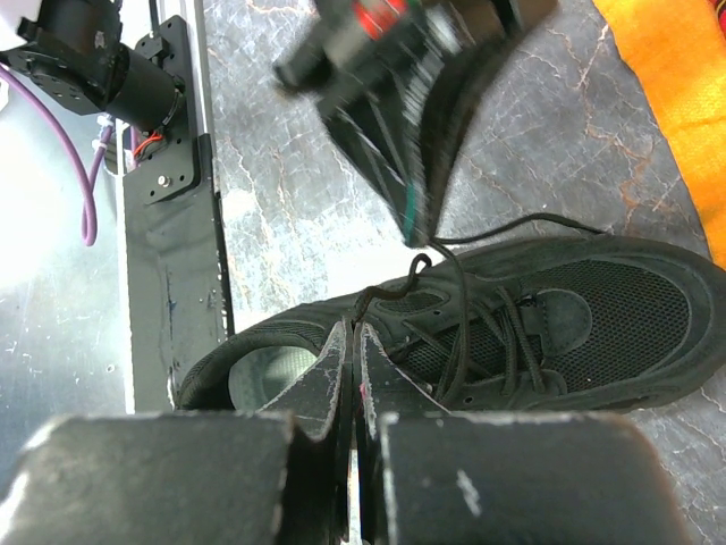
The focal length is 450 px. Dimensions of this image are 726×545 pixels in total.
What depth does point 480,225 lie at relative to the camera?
289mm

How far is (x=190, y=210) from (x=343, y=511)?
1.282 feet

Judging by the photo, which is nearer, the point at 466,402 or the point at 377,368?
the point at 377,368

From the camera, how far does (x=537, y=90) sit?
0.29m

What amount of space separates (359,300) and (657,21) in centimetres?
22.6

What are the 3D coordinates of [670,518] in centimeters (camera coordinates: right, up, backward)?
(2.1, -1.7, -3.0)

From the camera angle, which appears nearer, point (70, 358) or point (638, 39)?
point (638, 39)

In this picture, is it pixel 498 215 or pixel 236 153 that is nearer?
pixel 498 215

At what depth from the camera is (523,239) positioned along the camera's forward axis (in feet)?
0.90

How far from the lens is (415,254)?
0.30 metres

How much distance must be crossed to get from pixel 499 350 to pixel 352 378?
114mm

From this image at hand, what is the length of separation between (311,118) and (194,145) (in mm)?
125

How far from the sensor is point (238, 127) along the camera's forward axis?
0.40m

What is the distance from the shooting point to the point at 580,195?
0.27 metres

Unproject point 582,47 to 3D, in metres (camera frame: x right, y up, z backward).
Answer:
(0.140, 0.143, -0.278)

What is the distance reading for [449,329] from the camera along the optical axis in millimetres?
198

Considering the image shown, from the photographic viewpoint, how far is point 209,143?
418 mm
